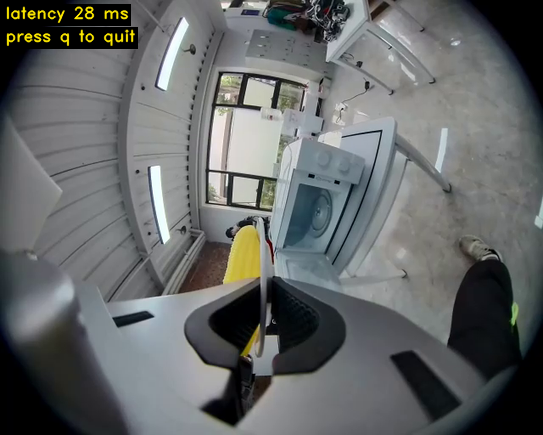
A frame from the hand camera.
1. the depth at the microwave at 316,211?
0.63 m
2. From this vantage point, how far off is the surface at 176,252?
2.70 m
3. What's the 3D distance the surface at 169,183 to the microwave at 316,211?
2.79 m
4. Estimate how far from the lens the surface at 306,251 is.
0.54 m
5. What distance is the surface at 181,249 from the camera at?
2.95 m
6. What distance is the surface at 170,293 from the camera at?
1.80 m
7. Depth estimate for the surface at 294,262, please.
0.48 m
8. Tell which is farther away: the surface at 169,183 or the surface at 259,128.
the surface at 259,128
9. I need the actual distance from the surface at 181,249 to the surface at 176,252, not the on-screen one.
0.25 m
